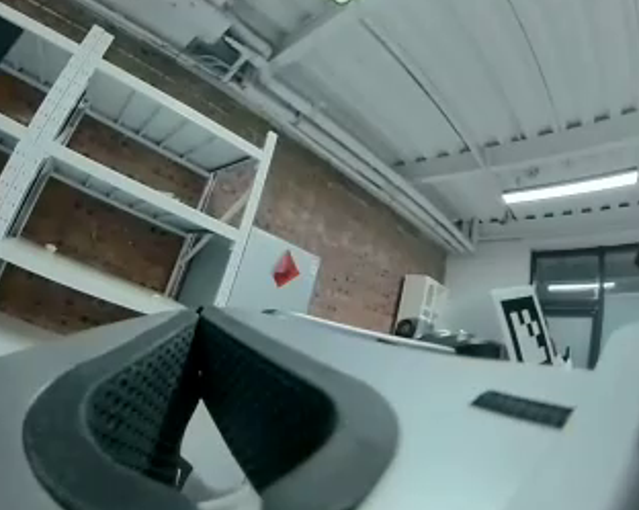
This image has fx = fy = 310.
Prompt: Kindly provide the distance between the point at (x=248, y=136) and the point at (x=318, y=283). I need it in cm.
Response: 135cm

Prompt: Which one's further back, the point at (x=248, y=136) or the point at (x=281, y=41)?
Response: the point at (x=248, y=136)

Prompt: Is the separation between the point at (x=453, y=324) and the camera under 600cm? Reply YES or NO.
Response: YES

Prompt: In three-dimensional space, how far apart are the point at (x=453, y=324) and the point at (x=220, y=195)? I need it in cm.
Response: 364cm

